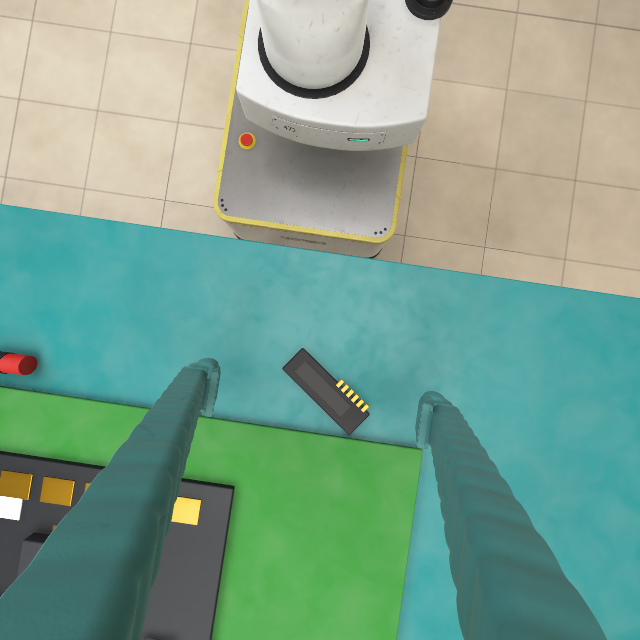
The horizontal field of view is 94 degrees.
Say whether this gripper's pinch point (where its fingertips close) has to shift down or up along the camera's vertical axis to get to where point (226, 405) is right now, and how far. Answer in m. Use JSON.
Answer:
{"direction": "down", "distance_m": 0.023}

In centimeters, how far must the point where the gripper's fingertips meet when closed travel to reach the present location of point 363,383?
7.6

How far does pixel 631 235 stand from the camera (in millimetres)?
1107

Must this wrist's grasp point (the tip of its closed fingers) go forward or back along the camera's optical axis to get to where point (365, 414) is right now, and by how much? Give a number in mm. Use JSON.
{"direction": "forward", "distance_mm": 50}

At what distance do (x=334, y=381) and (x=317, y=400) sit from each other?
1.15 inches

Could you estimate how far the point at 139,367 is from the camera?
349 mm

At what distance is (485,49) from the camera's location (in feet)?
3.682

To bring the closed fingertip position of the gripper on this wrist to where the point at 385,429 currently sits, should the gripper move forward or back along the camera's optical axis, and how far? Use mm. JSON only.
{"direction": "forward", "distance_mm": 54}

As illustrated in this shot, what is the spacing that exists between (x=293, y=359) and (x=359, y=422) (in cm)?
10.5

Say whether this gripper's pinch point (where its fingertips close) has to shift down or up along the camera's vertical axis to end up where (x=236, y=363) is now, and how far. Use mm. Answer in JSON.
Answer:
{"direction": "up", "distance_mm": 26}

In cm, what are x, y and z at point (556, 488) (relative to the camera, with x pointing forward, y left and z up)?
(34.6, -27.4, -19.5)

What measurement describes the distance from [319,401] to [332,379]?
0.029m

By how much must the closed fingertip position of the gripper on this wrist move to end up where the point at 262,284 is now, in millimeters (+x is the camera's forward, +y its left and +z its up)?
(58, 65, 119)

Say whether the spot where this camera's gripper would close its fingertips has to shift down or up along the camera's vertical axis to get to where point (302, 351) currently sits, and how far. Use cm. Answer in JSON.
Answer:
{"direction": "up", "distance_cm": 4.0}

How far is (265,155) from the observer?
2.720ft

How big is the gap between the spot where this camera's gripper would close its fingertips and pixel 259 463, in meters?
0.117

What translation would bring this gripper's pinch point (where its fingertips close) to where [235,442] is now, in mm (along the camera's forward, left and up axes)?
(46, 94, -62)

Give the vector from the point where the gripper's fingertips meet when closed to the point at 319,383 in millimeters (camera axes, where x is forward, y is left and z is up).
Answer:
(50, -2, 4)

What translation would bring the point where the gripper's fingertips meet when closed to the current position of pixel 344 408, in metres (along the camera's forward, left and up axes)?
(0.049, -0.030, -0.025)

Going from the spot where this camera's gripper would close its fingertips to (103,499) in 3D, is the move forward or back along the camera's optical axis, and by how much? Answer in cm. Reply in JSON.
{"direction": "back", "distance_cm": 21.3}
